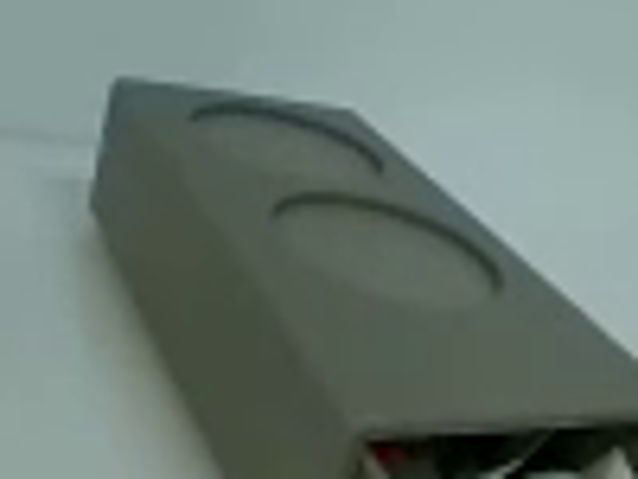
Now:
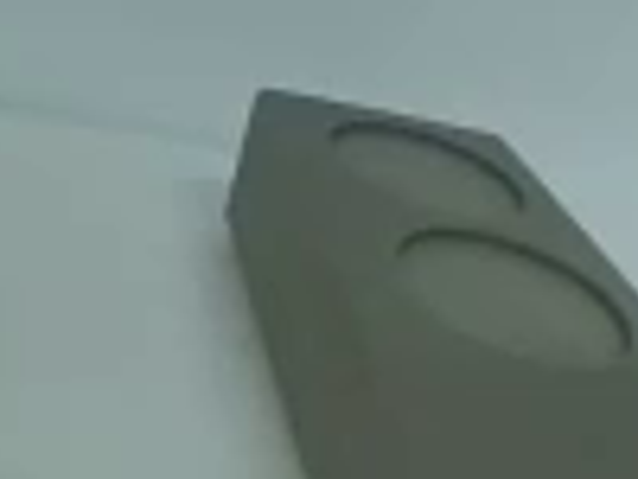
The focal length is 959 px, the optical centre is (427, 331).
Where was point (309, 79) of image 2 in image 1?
[160, 70]
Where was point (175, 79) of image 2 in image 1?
[20, 82]
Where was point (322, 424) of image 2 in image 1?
[216, 388]
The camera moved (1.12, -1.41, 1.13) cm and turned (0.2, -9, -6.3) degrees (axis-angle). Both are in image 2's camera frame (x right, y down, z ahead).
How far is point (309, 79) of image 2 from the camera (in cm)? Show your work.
Same point in image 1: (160, 70)
Lens distortion: too large to triangulate
Depth ≈ 49.8 cm
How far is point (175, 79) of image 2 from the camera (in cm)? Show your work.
Same point in image 1: (20, 82)
Lens distortion: too large to triangulate
Depth ≈ 47.8 cm
